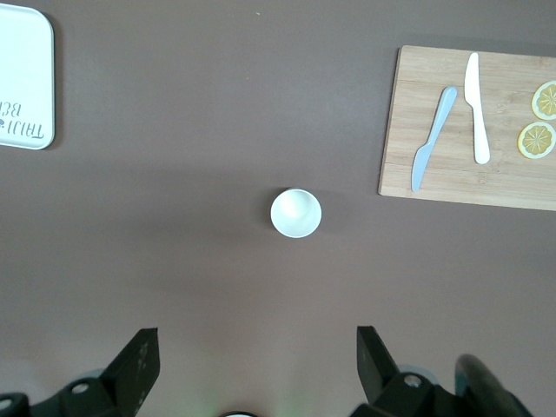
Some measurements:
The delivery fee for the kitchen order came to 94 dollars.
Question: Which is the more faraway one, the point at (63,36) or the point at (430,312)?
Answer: the point at (430,312)

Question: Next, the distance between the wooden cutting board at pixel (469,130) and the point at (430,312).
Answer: around 33.2 centimeters

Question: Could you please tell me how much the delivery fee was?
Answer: 94 dollars

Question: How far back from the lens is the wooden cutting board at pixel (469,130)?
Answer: around 54.4 centimeters

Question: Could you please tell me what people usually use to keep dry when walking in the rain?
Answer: An umbrella or a raincoat

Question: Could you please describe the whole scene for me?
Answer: This is a view down onto a plain grey-brown surface, with black gripper parts at the bottom edge. A wooden board with two knives and lemon slices is at the upper right, and a small round white bowl or cup sits near the middle. A white, tray-like item with dark lettering is partly visible at the upper left.

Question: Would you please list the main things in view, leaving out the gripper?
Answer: Wooden board, two knives, lemon slices, small white bowl, white tray-like item

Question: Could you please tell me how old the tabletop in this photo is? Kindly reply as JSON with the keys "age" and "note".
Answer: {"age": null, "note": "The photo can't show how old the tabletop is."}

